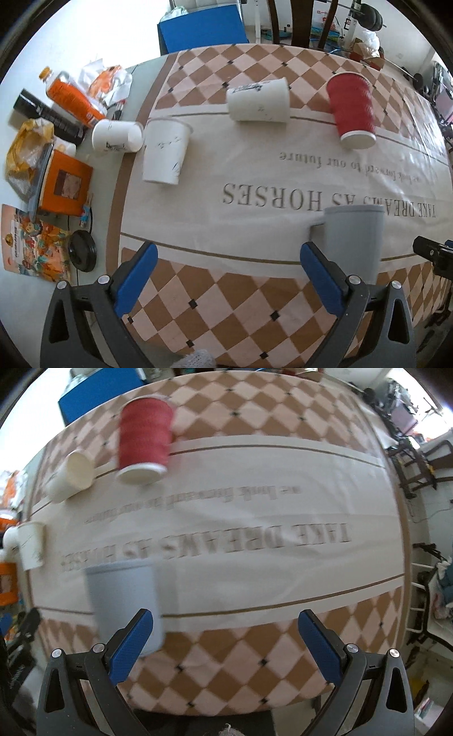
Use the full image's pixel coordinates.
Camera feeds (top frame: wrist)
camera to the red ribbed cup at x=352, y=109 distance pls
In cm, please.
18.6cm
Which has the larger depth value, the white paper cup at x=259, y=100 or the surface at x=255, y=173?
the surface at x=255, y=173
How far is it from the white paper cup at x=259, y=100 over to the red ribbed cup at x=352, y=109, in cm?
14.4cm
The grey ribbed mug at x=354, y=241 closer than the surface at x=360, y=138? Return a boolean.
true
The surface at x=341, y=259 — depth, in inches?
6.1in
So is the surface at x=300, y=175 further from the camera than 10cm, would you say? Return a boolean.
true
